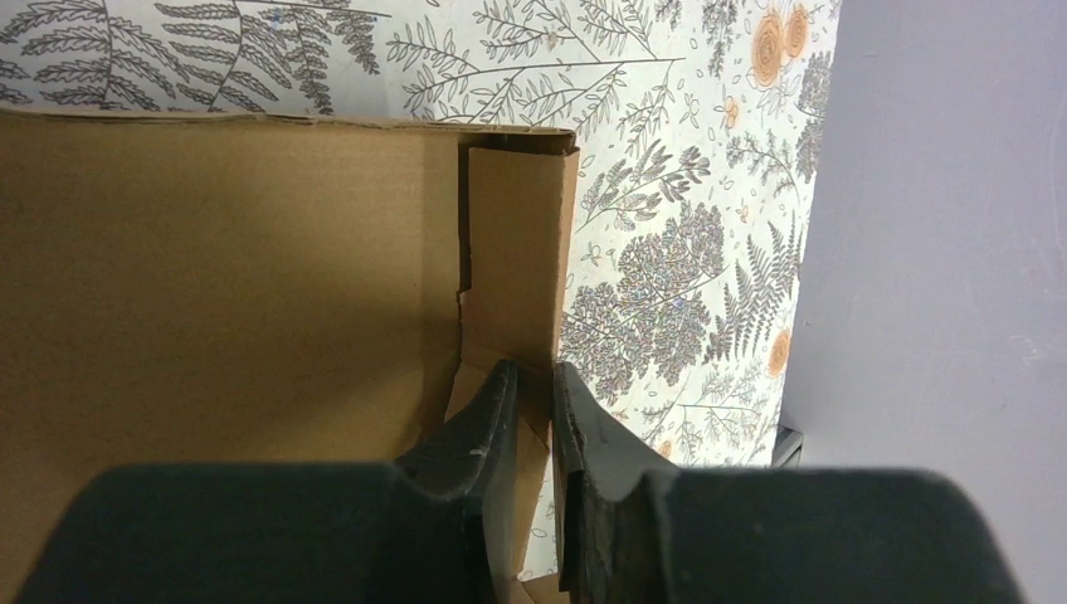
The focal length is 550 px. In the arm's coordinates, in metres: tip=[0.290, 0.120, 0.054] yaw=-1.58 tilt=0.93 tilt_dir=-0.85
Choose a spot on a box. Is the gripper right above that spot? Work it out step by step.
Box: pixel (257, 258)
Where the gripper would land: (474, 349)
Gap right in the picture: about -0.052 m
Gap up in the picture: about 0.035 m
Picture right, in the arm's axes = (cos(yaw), sin(yaw)) = (cos(-1.58), sin(-1.58)) = (-0.009, -1.000)
Picture up, in the arm's axes = (-sin(yaw), cos(yaw)) = (1.000, -0.009)
Move = gap right * picture right + gap up * picture up = -0.052 * (-0.009, -1.000) + 0.035 * (1.000, -0.009) = (0.035, 0.052) m
Goal = tip + move = (0.290, 0.120) + (0.035, 0.052) = (0.325, 0.172) m
Length of the move = sqrt(0.035^2 + 0.052^2) = 0.063 m
Lined up (within 0.02 m)? 0.063 >= 0.02, so no
